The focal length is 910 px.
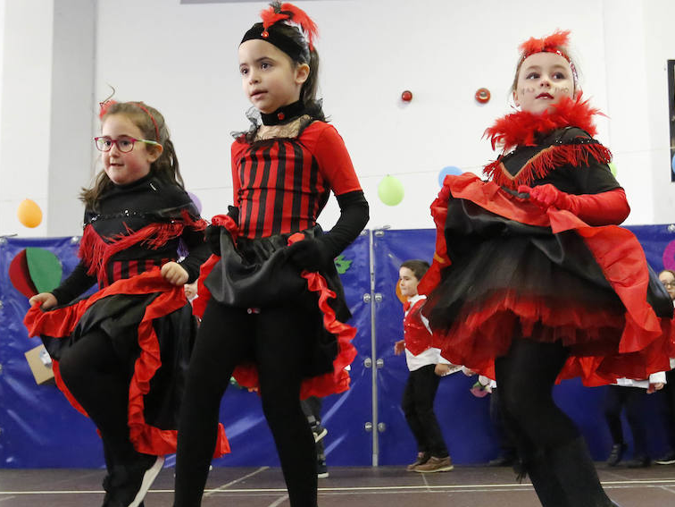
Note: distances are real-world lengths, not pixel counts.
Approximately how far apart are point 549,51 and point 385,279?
14.4 feet

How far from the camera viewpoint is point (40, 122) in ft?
25.8

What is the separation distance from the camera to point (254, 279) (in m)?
2.12

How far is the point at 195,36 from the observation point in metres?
8.63

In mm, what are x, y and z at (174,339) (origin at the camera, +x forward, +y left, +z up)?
(2590, 472, -248)

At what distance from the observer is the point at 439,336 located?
213cm

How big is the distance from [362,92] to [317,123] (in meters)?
6.28

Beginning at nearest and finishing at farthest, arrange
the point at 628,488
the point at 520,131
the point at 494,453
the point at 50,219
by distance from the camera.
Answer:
the point at 520,131 → the point at 628,488 → the point at 494,453 → the point at 50,219

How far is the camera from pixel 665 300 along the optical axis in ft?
6.70

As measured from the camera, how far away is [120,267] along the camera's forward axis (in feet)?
8.40

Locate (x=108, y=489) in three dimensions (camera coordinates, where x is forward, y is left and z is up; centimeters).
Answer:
(247, 64, -66)

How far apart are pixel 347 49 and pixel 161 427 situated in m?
6.53

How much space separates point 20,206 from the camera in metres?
7.11

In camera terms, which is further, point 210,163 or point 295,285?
point 210,163

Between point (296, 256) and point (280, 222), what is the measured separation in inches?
5.9

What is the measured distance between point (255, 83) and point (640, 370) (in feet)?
3.87

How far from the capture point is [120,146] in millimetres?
2619

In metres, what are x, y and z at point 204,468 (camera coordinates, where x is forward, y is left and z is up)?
(2.21, 0.33, -0.53)

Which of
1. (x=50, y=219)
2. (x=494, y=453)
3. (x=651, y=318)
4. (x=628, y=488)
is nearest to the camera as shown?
(x=651, y=318)

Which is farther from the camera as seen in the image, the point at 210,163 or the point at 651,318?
the point at 210,163

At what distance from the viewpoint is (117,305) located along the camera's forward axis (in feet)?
8.10

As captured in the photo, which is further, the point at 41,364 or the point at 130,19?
the point at 130,19

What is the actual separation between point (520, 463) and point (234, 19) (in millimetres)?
7123
